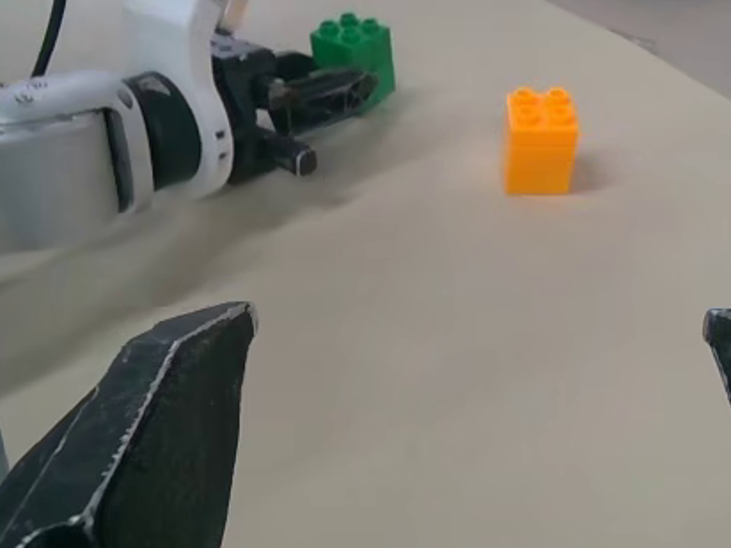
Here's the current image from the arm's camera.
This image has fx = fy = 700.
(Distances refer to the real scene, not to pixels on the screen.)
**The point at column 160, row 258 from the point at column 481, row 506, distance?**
About 176 mm.

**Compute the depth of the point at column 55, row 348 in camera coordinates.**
About 282 mm.

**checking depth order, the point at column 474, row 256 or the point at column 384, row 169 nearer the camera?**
The point at column 474, row 256.

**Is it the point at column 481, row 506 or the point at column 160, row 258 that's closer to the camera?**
The point at column 481, row 506.

